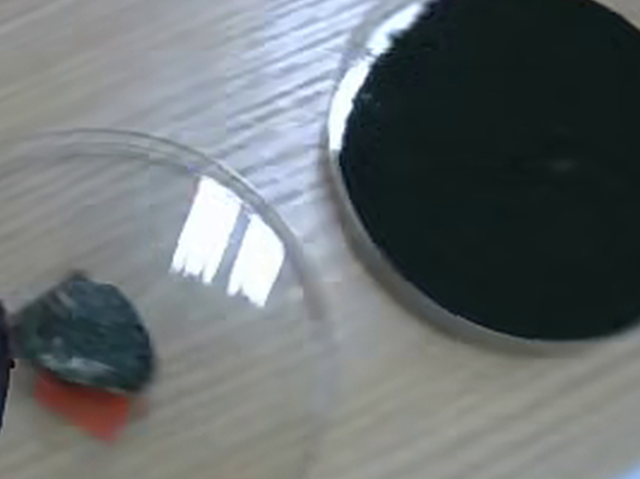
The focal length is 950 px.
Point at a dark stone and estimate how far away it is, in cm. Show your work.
Location: (80, 333)
Edges: (28, 304), (153, 366)
Size in the image = sqrt((153 - 28)^2 + (366 - 304)^2) = 140 px
Real size: about 2.7 cm
Depth = focal length * real size / size in the image = 950 * 2.7 / 140 = 18.3 cm
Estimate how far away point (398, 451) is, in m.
0.190
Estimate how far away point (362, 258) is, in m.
0.198
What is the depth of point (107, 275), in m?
0.191
